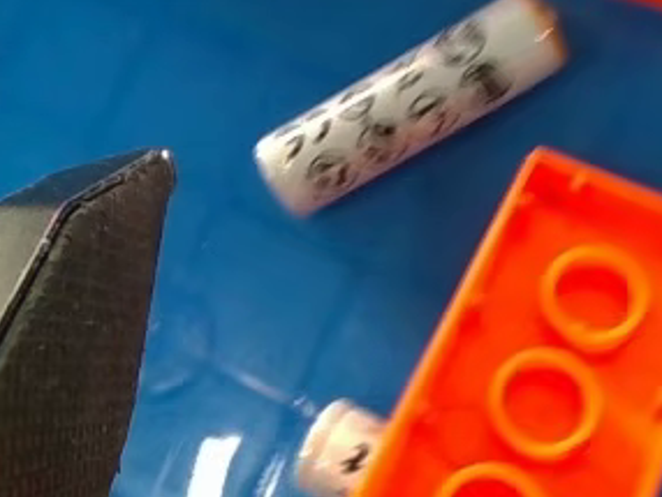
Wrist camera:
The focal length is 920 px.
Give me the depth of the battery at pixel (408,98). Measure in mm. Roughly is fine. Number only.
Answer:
134
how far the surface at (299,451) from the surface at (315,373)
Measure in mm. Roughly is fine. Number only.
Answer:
11
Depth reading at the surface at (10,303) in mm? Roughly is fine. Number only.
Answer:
69
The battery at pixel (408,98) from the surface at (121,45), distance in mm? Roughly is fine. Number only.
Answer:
56
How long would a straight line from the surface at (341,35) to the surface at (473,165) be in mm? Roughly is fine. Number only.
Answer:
31
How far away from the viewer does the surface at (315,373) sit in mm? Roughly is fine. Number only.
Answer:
139
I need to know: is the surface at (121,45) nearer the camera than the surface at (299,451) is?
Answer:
No.
